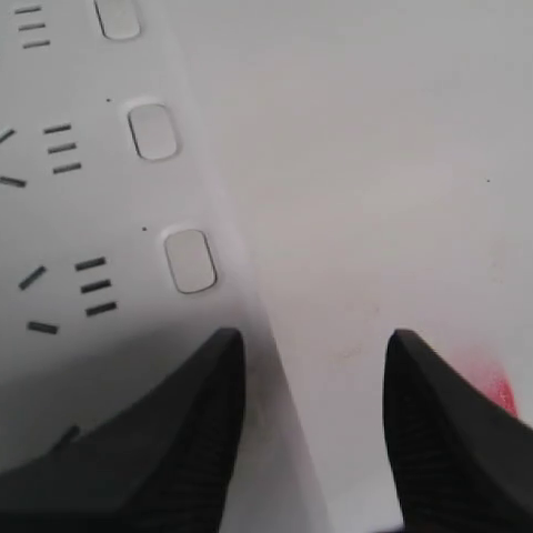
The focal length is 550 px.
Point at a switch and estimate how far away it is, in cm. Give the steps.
Pixel: (189, 261)
Edge pixels: (182, 230), (198, 292)
Size in pixels = sqrt((198 - 182)**2 + (292 - 230)**2) = 64 px
Real size ~ 1.9 cm
Distance = focal length * real size / size in pixels = 550 * 1.9 / 64 = 16.3 cm
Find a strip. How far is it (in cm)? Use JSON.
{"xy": [54, 221], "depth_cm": 15.1}
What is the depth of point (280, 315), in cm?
18.3
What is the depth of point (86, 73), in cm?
16.6
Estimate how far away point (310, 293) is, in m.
0.187
